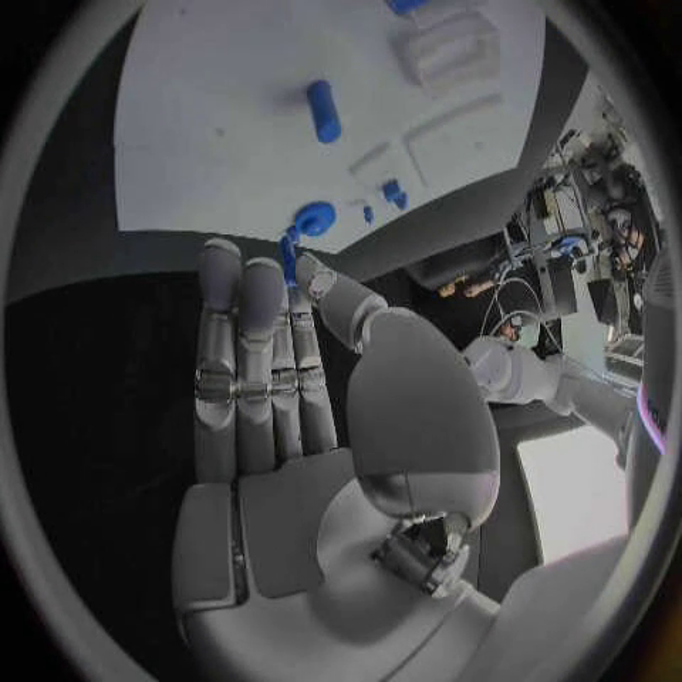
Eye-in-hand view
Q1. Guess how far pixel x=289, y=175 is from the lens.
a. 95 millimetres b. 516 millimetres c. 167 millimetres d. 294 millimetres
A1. c. 167 millimetres

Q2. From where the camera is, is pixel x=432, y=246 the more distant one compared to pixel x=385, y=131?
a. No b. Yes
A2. b. Yes

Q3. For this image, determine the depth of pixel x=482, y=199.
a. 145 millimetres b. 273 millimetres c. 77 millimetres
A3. b. 273 millimetres

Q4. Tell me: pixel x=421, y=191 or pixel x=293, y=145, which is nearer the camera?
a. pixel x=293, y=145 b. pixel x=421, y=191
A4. a. pixel x=293, y=145

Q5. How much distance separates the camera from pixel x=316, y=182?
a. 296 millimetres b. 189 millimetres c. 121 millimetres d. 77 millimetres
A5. b. 189 millimetres

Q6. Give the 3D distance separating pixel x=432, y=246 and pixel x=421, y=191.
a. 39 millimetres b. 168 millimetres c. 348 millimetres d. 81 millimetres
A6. c. 348 millimetres

